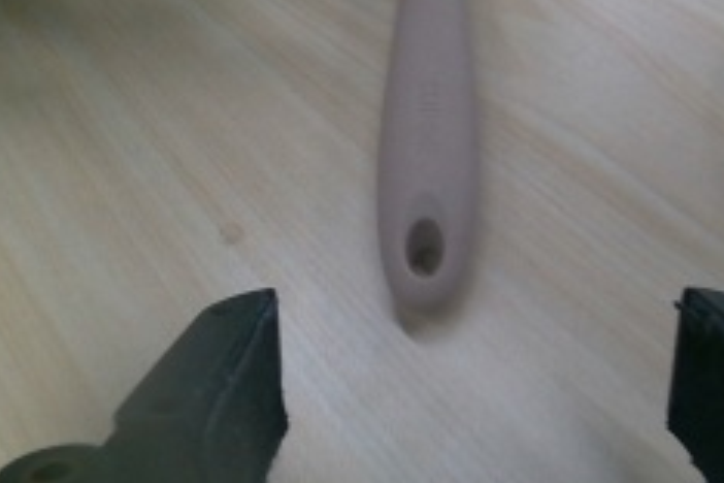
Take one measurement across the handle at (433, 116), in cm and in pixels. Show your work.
Physical size ~ 2.1 cm
Edges: (385, 116), (474, 116)
Size in the image = 474 - 385 = 89 px
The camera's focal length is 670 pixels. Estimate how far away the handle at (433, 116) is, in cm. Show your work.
Depth = focal length * physical size / size in the image = 670 * 2.1 / 89 = 15.8 cm
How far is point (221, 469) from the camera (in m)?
0.073
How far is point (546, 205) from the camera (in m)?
0.151
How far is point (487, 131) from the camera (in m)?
0.164
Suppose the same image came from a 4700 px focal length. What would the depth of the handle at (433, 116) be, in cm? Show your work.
Depth = focal length * physical size / size in the image = 4700 * 2.1 / 89 = 110.9 cm
